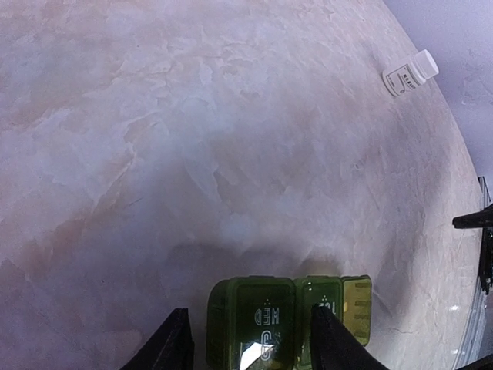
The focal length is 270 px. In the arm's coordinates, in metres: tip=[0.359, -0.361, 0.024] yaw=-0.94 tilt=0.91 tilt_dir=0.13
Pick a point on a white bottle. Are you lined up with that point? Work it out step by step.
White bottle: at (411, 72)
Spot straight below the gripper: (250, 320)
Error right in the picture ≈ 0.185 m
Error up in the picture ≈ 0.194 m
Picture right, in the arm's axes = (cos(yaw), sin(yaw)) = (cos(-0.94), sin(-0.94)) = (0.590, -0.808)
Picture up, in the arm's axes = (-sin(yaw), cos(yaw)) = (0.808, 0.590)
Move = error right × picture right + error up × picture up = 0.185 × (0.590, -0.808) + 0.194 × (0.808, 0.590) = (0.266, -0.035) m
New position = tip + move = (0.359, -0.361) + (0.266, -0.035) = (0.625, -0.396) m
Distance to move = √(0.266² + (-0.035)²) = 0.268 m
Lined up (within 0.02 m)? 0.268 ≥ 0.02, so no
